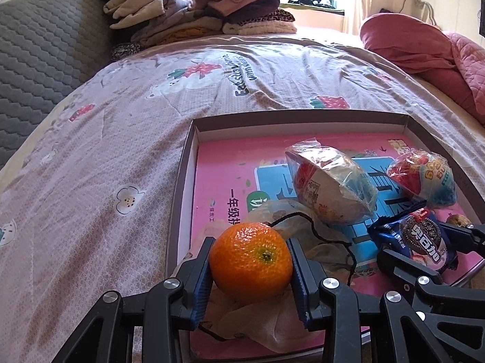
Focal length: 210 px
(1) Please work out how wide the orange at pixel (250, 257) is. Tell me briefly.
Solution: Somewhere near 39 mm.
